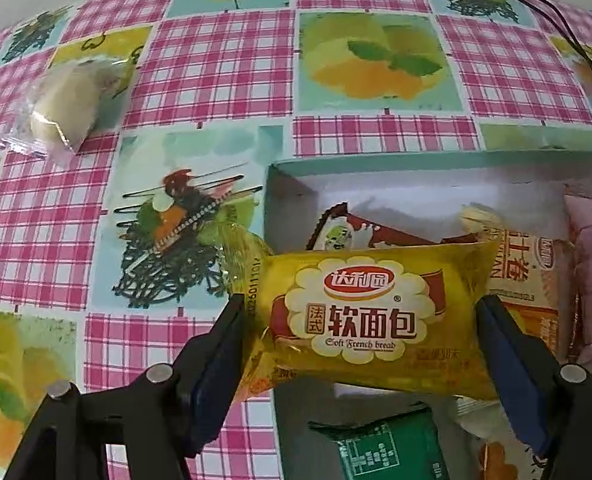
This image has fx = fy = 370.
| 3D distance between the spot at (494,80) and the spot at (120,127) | 284 millimeters. |
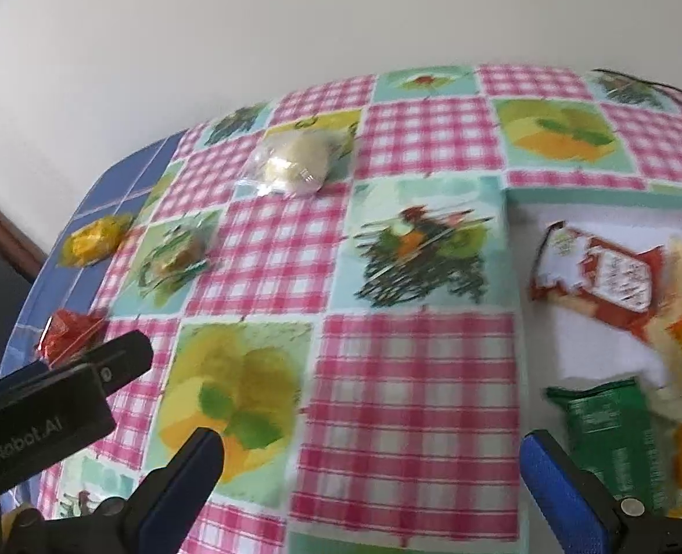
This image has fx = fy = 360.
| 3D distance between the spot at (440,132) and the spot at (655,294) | 226 millimeters. |
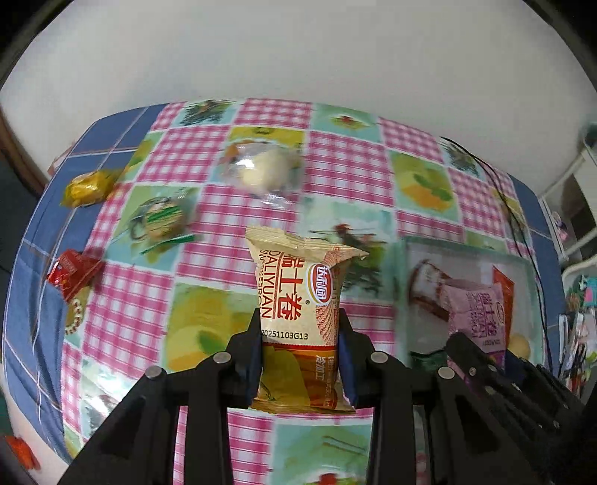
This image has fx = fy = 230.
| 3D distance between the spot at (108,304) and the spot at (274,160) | 261 millimeters. |
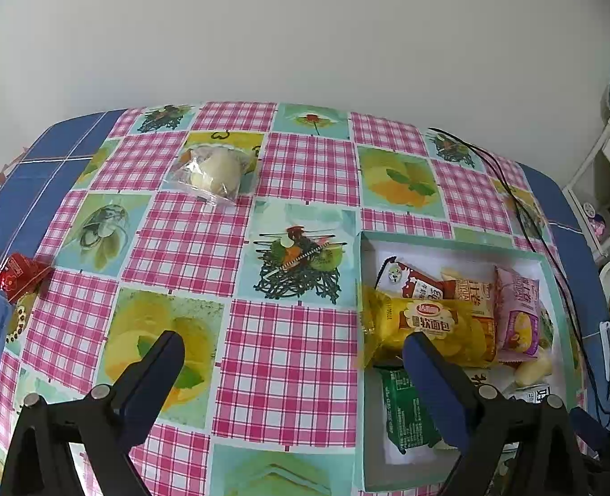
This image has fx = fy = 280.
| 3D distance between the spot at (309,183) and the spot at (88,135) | 447 millimeters. |
